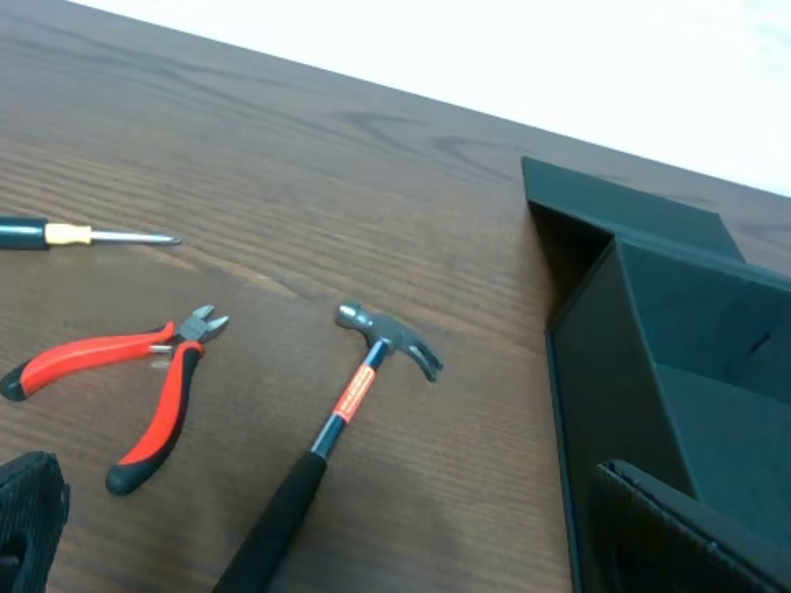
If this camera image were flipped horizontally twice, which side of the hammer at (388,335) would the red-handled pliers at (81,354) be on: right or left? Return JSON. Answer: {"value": "left"}
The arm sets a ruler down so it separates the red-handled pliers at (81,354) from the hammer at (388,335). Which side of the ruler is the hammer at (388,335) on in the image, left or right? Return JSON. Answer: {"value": "right"}
